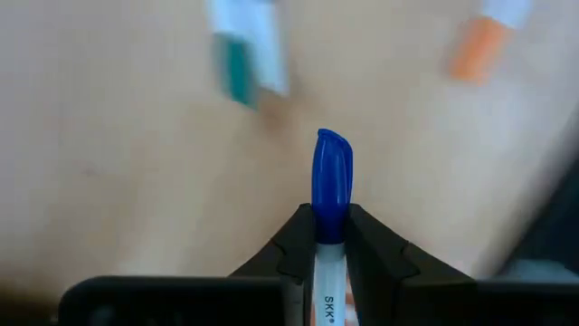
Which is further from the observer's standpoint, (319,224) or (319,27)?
(319,27)

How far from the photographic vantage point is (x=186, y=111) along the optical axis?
7.03 inches

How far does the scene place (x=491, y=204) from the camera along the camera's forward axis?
233 millimetres

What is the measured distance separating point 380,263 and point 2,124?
0.216m

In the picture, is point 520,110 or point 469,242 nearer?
point 520,110

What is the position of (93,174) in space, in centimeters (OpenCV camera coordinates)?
(-12.4, 0.5, 18.1)

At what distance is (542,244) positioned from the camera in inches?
9.99

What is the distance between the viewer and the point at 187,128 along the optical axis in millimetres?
181

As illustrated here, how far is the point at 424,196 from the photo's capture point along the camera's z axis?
0.221 m

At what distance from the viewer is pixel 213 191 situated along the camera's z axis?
0.196 m

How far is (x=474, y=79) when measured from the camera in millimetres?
199

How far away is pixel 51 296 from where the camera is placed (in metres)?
0.201

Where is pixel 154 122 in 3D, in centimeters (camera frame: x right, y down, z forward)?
(-8.4, -2.6, 17.8)

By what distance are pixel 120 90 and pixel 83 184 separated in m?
0.065

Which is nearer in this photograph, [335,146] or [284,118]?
[335,146]

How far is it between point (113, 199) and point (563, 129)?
328 mm

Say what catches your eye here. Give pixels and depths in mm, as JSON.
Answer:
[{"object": "blue-capped marker", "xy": [330, 185], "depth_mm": 91}]

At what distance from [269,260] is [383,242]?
2.9cm
